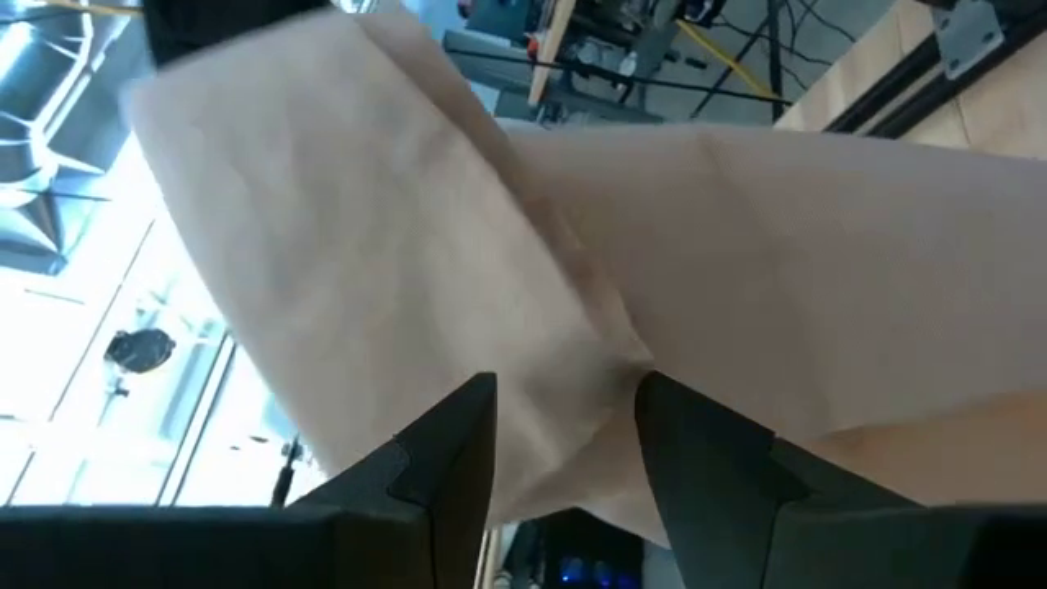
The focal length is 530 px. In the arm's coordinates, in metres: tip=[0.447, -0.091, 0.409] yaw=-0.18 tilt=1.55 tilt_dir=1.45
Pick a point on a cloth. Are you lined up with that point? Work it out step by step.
Cloth: at (563, 385)
Where the gripper would land if lowered straight down: (576, 391)
Gap right in the image ≈ 0.000 m
Gap up in the image ≈ 0.001 m
Image right, in the arm's axes = (cos(yaw), sin(yaw)) = (cos(-0.18), sin(-0.18)) = (0.984, -0.179)
Image up, in the arm's axes = (-sin(yaw), cos(yaw)) = (0.179, 0.984)
Move = gap right × image right + gap up × image up = 0.000 × (0.984, -0.179) + 0.001 × (0.179, 0.984) = (0.000, 0.001) m
Target = tip + move = (0.447, -0.091) + (0.000, 0.001) = (0.447, -0.090) m
Distance to move = √(0.000² + 0.001²) = 0.001 m
Lined up (within 0.02 m)? 0.001 < 0.02, so yes
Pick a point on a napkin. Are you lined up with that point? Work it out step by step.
Napkin: at (328, 246)
Where the gripper would land if lowered straight down: (576, 391)
Gap right in the image ≈ 0.006 m, after correcting for the viewing angle (in raw pixels, the point is left of the landing spot)
Gap up in the image ≈ 0.023 m
Image right, in the arm's axes = (cos(yaw), sin(yaw)) = (cos(-0.18), sin(-0.18)) = (0.984, -0.179)
Image up, in the arm's axes = (-sin(yaw), cos(yaw)) = (0.179, 0.984)
Move = gap right × image right + gap up × image up = 0.006 × (0.984, -0.179) + 0.023 × (0.179, 0.984) = (0.010, 0.022) m
Target = tip + move = (0.447, -0.091) + (0.010, 0.022) = (0.457, -0.069) m
Distance to move = √(0.010² + 0.022²) = 0.024 m
Lined up (within 0.02 m)? 0.024 ≥ 0.02, so no
